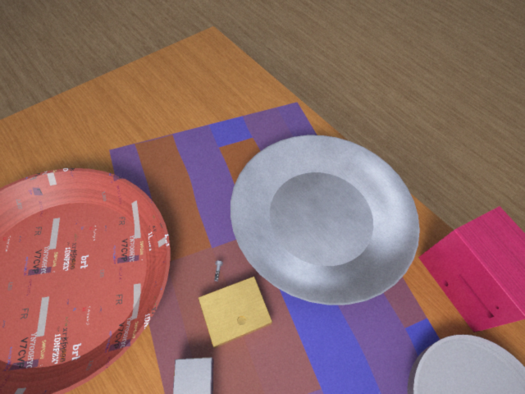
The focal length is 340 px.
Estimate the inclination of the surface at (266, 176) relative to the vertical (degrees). about 65°
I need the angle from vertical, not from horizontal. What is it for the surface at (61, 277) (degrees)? about 90°
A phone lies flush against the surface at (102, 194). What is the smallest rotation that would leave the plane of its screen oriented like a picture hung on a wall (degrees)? about 44°
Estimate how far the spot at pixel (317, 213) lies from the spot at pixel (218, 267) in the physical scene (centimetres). about 15 centimeters
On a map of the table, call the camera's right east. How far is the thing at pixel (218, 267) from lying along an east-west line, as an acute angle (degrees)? about 84°
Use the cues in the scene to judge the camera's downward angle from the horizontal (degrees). about 60°
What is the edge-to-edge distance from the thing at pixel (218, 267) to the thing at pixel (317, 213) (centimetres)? about 3 centimeters
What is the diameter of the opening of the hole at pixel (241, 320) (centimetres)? about 1 centimeter
